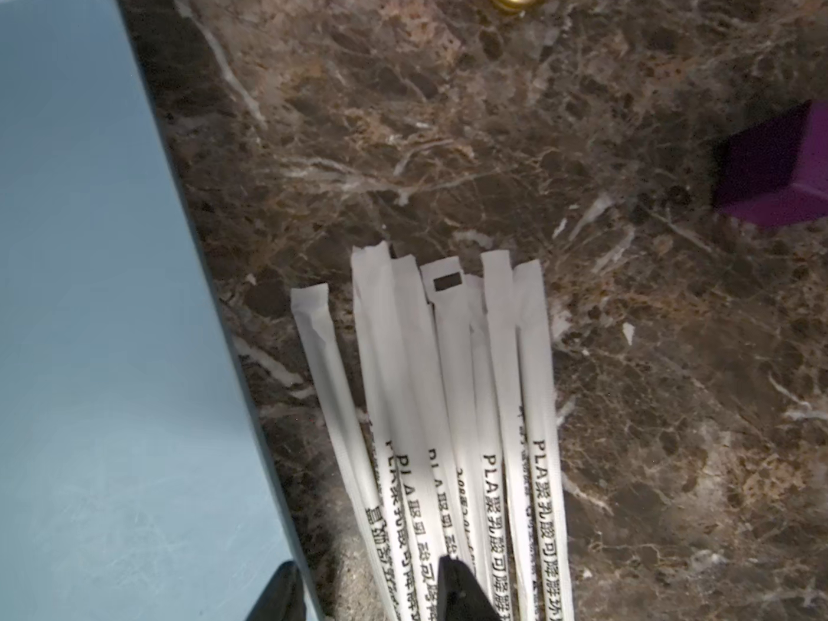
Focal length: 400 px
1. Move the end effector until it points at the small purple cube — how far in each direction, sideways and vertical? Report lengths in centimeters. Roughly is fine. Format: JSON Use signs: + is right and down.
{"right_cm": 15, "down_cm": -8}
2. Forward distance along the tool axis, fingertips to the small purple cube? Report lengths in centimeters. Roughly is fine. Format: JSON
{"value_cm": 9}
